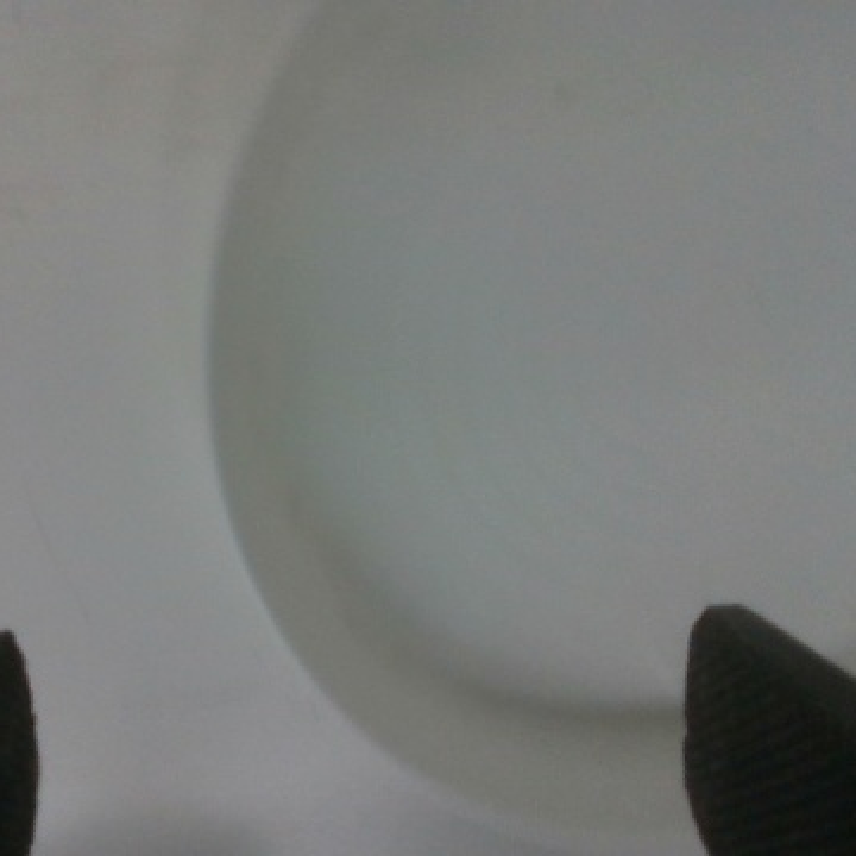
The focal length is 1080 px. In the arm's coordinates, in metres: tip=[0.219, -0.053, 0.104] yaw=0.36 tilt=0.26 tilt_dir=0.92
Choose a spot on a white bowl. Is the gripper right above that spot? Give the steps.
White bowl: pixel (619, 357)
Spot straight below the gripper: (269, 528)
Offset right in the image: about 0.064 m
Offset up in the image: about 0.025 m
Image right, in the arm's axes = (cos(yaw), sin(yaw)) = (cos(0.36), sin(0.36)) = (0.936, 0.352)
Image up, in the arm's axes = (-sin(yaw), cos(yaw)) = (-0.352, 0.936)
Move = offset right * image right + offset up * image up = 0.064 * (0.936, 0.352) + 0.025 * (-0.352, 0.936) = (0.051, 0.046) m
Target = tip + move = (0.219, -0.053) + (0.051, 0.046) = (0.270, -0.007) m
Length of the move = sqrt(0.051^2 + 0.046^2) = 0.069 m
Lined up (within 0.02 m)? 0.069 >= 0.02, so no
